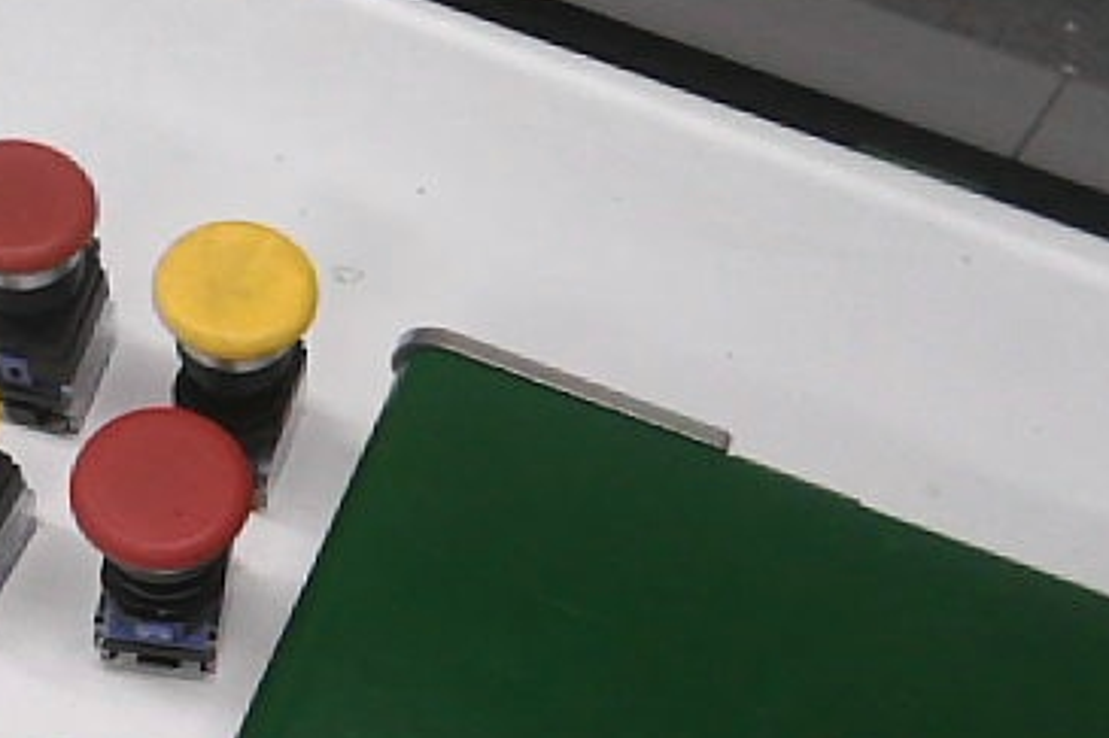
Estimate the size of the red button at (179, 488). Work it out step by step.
Physical span ~ 3.7 cm
Opposite edges: (71, 488), (250, 488)
Span in pixels = 250 - 71 = 179 px
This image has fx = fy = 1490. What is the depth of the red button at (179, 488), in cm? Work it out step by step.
Depth = focal length * physical span / span in pixels = 1490 * 3.7 / 179 = 30.8 cm
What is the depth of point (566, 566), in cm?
32.5
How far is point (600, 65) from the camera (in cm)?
48.7
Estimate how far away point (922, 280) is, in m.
0.46
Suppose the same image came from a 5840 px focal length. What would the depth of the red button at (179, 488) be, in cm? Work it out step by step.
Depth = focal length * physical span / span in pixels = 5840 * 3.7 / 179 = 120.7 cm
